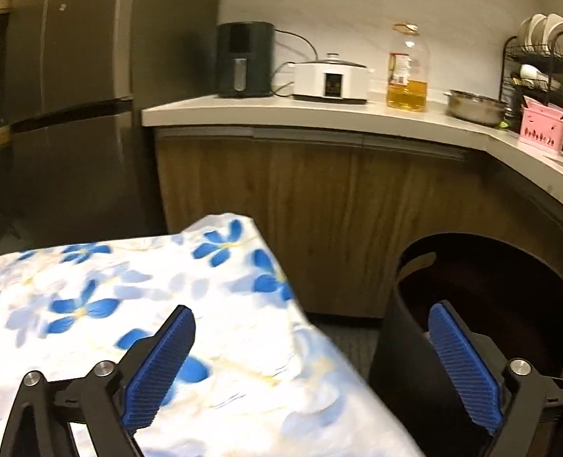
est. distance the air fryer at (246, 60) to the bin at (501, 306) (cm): 103.3
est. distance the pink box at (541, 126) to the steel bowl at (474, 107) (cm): 33.5
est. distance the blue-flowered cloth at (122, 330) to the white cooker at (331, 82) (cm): 89.4
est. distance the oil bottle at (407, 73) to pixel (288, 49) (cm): 52.6
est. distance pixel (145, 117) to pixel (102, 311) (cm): 68.0
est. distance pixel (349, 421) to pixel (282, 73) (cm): 122.9
